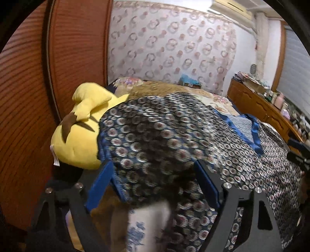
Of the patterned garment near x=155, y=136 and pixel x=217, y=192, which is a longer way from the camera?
the patterned garment near x=155, y=136
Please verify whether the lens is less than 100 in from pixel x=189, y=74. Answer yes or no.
yes
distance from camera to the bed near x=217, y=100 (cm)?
around 123.2 cm
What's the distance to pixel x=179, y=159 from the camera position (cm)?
around 12.8 cm
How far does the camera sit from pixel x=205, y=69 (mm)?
around 1789 mm
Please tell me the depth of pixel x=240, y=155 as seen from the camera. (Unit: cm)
around 21.6 cm
